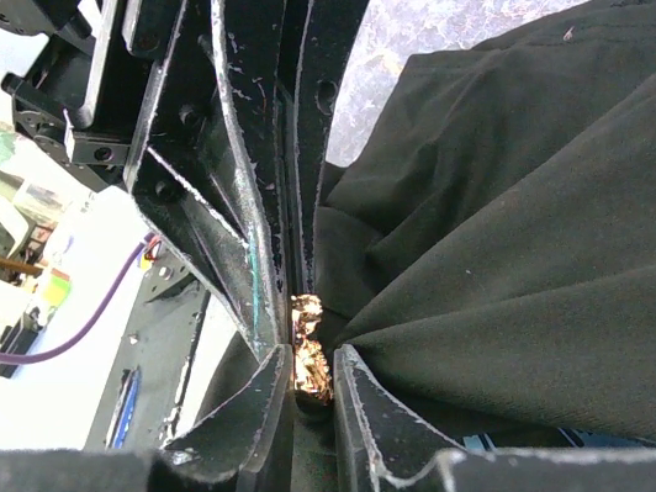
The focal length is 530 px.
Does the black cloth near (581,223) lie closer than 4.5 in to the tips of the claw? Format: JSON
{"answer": true}

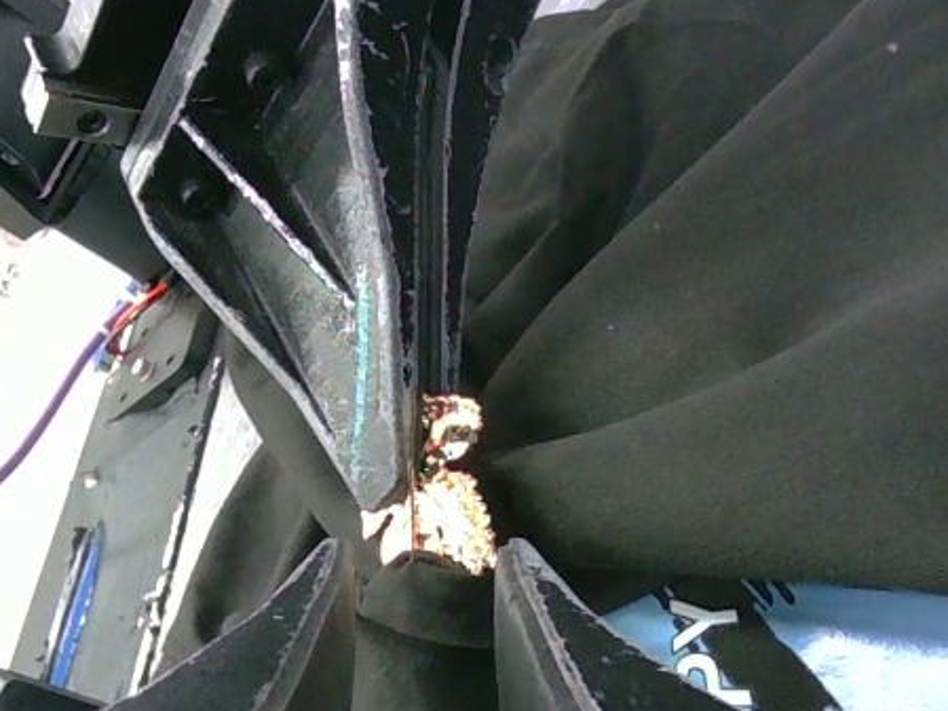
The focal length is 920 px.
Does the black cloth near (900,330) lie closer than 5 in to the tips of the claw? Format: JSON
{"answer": true}

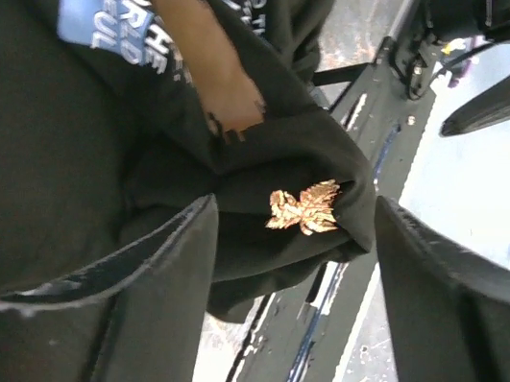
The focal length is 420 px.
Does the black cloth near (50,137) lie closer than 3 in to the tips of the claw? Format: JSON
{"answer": false}

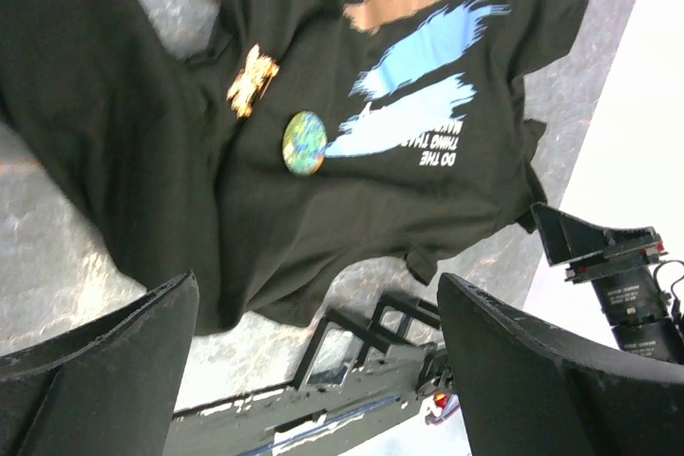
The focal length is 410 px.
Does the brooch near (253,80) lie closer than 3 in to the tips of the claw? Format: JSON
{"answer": false}

